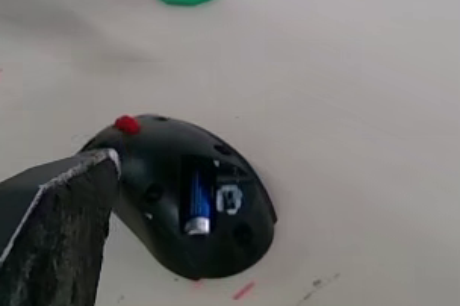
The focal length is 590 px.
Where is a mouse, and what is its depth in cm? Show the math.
Location: (195, 202)
Endpoints: (137, 235), (232, 147)
Size in the image = sqrt((232 - 137)^2 + (235 - 147)^2) = 129 px
Physical size: about 6.1 cm
Depth = focal length * physical size / size in the image = 590 * 6.1 / 129 = 27.9 cm
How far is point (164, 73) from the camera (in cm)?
37.4
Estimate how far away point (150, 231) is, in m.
0.256
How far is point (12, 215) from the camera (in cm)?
6.8
